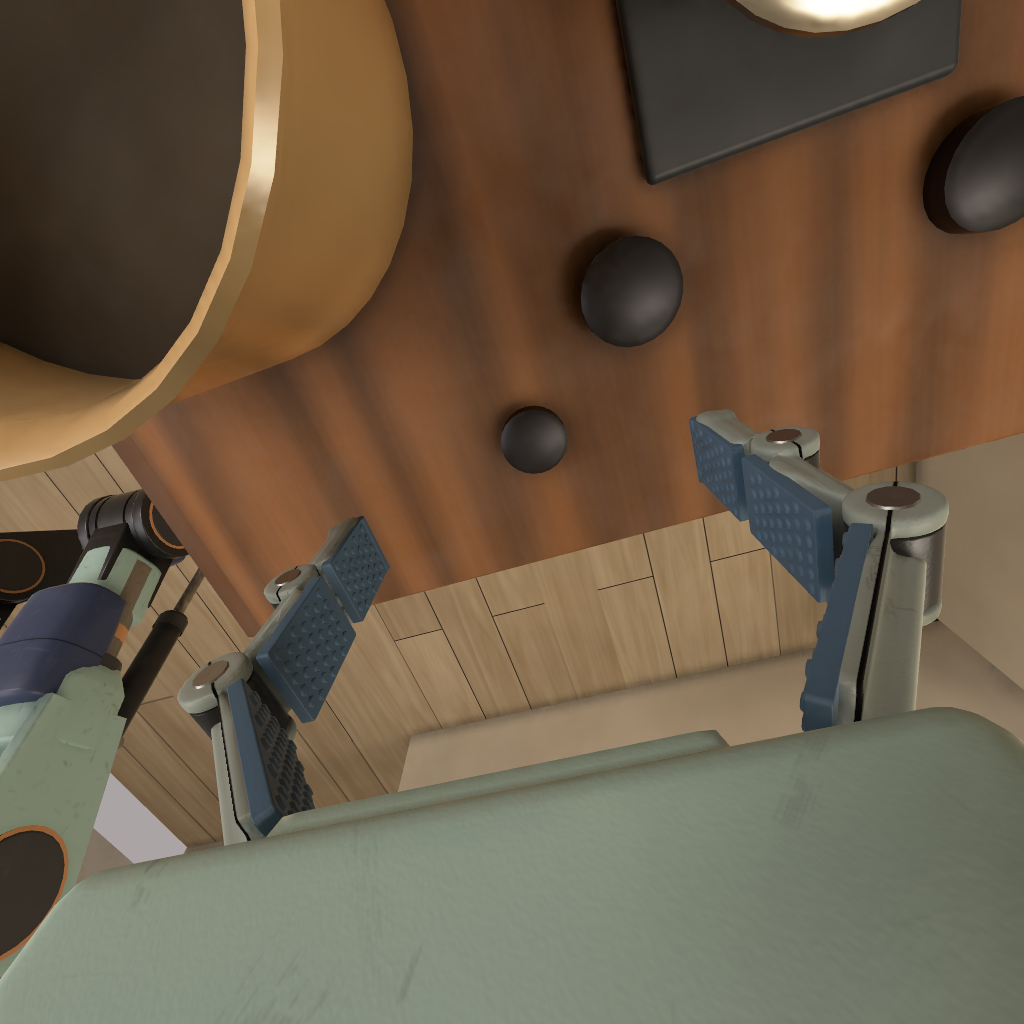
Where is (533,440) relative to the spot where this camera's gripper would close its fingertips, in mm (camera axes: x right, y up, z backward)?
(5, 32, -60)

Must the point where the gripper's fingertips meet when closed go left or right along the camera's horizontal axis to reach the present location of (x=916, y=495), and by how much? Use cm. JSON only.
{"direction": "right", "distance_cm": 6.9}

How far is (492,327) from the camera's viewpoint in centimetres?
21.7

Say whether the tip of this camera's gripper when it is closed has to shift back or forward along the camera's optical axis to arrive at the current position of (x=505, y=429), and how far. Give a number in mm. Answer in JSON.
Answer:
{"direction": "forward", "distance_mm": 59}

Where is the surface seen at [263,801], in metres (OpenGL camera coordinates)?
(-0.039, -0.046, -0.077)

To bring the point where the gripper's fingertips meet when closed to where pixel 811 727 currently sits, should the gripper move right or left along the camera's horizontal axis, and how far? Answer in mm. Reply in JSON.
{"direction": "right", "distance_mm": 35}

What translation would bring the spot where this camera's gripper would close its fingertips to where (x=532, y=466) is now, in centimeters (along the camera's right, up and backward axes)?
(0.4, 2.1, -6.6)

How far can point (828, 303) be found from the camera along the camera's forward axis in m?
0.21

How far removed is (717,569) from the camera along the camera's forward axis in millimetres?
1187

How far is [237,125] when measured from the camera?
0.14m

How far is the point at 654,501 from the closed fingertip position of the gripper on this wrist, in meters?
0.11

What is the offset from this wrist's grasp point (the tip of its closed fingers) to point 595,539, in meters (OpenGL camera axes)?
(0.040, -0.017, -0.094)

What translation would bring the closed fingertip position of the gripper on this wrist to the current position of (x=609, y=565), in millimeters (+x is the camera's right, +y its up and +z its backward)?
(233, -133, -1016)

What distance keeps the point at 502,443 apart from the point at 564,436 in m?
0.03

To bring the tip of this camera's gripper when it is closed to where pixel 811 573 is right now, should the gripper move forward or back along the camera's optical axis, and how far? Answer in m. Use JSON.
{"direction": "back", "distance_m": 0.065}

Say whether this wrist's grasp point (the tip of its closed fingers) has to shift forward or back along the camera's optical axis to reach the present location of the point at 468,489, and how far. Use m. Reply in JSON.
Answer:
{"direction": "forward", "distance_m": 0.082}

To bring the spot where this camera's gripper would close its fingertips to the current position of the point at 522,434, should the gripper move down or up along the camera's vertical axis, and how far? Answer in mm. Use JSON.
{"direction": "up", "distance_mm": 35}

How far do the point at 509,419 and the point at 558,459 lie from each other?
0.100ft

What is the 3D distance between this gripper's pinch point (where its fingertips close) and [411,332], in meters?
0.11

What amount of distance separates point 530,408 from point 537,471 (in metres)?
0.03
